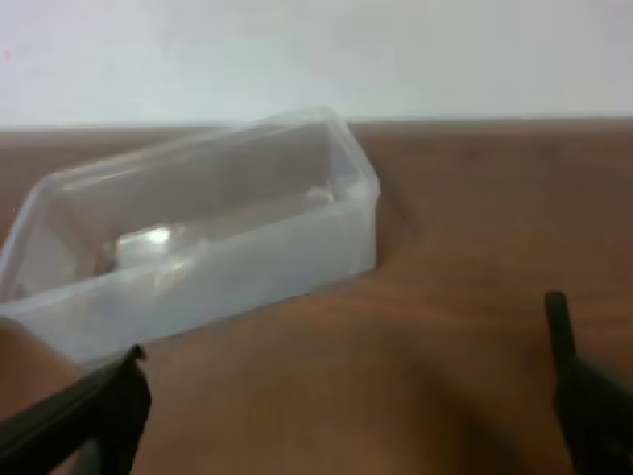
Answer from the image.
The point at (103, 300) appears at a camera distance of 34.4 cm.
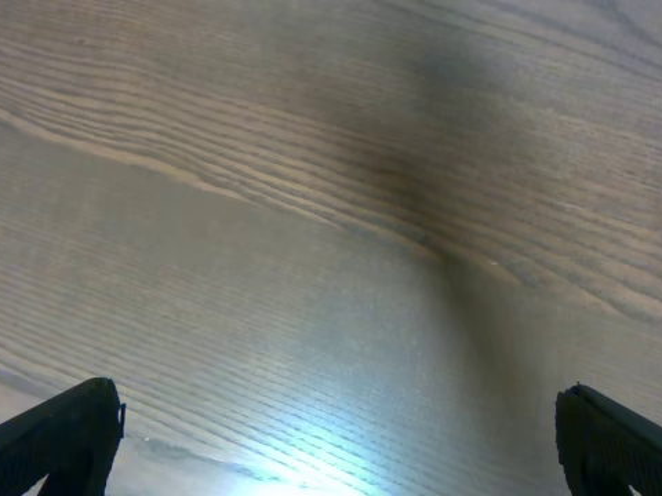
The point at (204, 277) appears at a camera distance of 34.9 cm.
